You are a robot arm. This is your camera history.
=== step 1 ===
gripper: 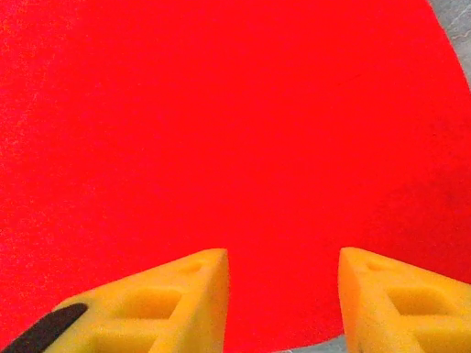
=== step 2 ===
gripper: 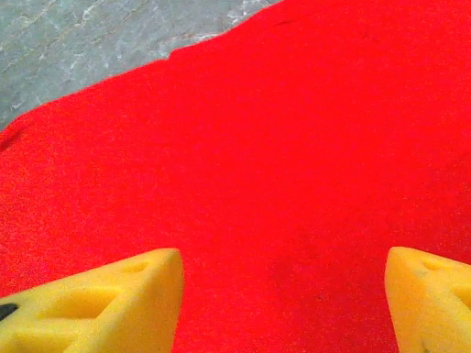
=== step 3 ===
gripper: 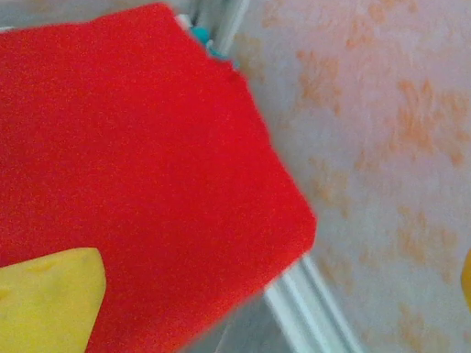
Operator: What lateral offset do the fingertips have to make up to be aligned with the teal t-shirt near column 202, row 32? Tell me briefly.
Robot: My estimate is 6.8 centimetres left.
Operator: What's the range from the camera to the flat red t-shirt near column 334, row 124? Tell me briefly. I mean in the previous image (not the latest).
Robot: That's 18.9 centimetres.
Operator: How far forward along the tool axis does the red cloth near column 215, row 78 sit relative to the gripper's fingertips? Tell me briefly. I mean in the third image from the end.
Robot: 10.0 centimetres in the pointing direction.
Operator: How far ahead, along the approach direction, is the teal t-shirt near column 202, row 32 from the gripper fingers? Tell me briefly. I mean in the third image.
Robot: Close to 23.6 centimetres.
